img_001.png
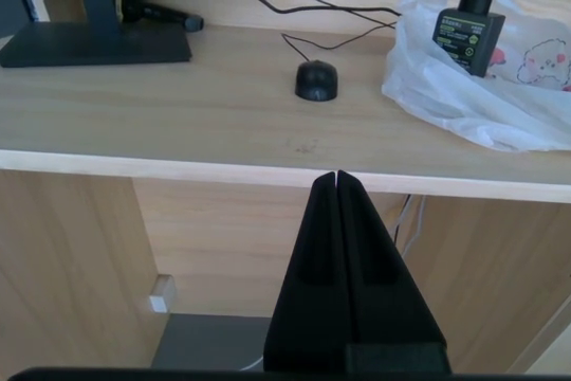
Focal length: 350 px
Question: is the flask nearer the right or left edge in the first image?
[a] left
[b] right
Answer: b

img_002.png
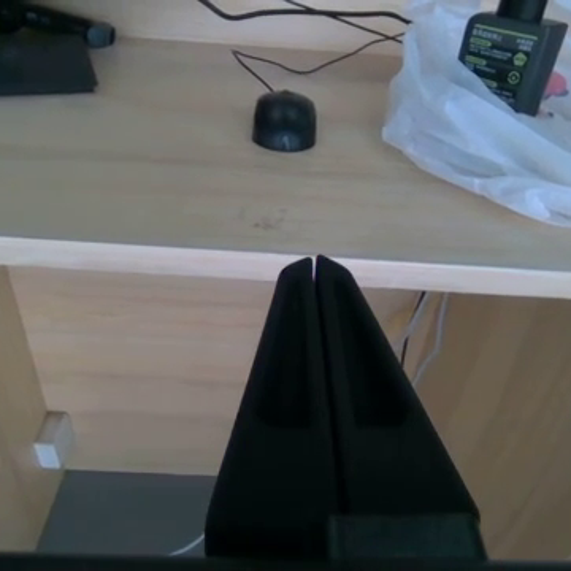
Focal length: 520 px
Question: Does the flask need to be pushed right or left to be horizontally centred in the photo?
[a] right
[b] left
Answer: b

